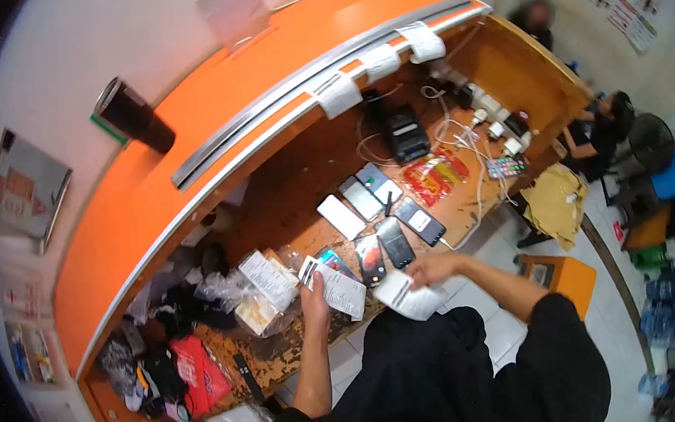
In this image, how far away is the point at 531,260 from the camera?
3.638 feet

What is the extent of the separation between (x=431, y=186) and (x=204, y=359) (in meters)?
1.038

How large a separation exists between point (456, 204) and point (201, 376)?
112.3 centimetres

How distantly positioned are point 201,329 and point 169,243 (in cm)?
53.1

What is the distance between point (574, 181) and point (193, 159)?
156.4cm

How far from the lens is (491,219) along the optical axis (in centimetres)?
138.9

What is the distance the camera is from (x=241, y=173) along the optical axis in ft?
1.547

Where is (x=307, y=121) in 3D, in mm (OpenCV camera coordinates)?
(-61, -178, 482)

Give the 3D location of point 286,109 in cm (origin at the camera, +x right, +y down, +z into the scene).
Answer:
(-9.9, -19.0, 44.7)

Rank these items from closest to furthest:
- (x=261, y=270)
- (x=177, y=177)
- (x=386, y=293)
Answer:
(x=177, y=177), (x=386, y=293), (x=261, y=270)

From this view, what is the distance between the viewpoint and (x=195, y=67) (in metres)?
0.552

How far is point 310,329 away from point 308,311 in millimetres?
36

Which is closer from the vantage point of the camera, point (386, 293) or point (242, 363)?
point (386, 293)

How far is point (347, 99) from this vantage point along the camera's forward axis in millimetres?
469

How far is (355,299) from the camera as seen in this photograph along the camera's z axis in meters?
0.549

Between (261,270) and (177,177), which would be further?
(261,270)

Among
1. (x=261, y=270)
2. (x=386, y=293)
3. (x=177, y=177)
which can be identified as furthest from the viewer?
(x=261, y=270)

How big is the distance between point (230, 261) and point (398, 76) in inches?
36.28

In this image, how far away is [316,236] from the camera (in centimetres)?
82.6

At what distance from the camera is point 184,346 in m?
0.772

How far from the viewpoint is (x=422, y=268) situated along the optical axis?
0.526 metres

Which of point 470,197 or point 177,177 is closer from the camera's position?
point 177,177

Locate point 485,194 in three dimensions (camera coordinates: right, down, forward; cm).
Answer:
(50.1, -5.6, 76.0)
